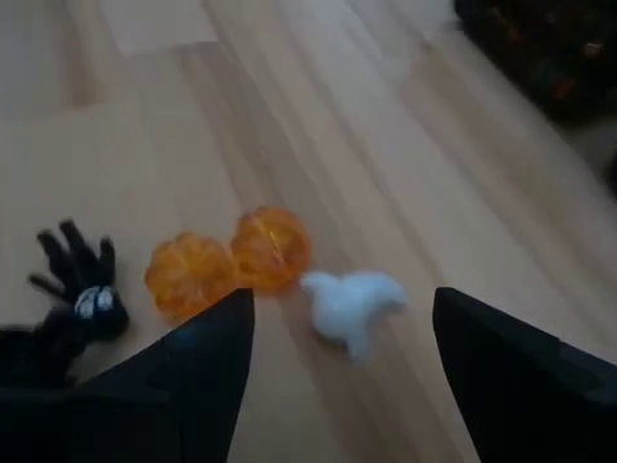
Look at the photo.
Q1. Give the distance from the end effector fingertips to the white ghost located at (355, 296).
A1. The distance separating the white ghost located at (355, 296) from the fingertips is 0.9 cm.

